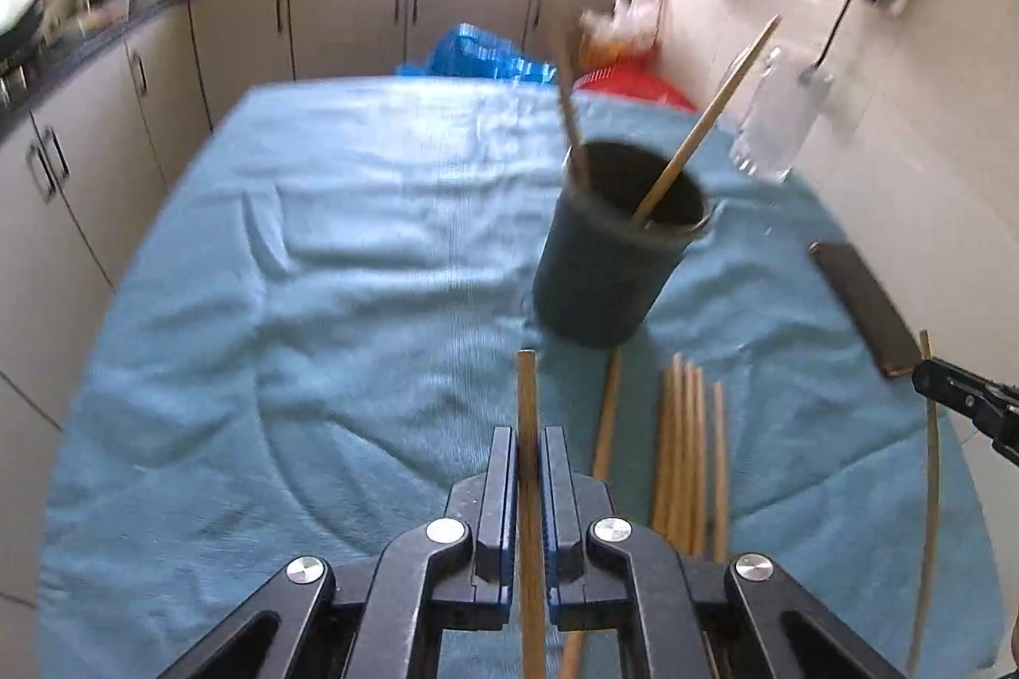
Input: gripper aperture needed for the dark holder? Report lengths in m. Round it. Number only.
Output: 0.08
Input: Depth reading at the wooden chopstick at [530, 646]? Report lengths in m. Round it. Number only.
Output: 0.10
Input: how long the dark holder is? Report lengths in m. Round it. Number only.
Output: 0.13
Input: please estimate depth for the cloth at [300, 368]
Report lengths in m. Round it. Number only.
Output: 0.24
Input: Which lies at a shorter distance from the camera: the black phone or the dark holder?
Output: dark holder
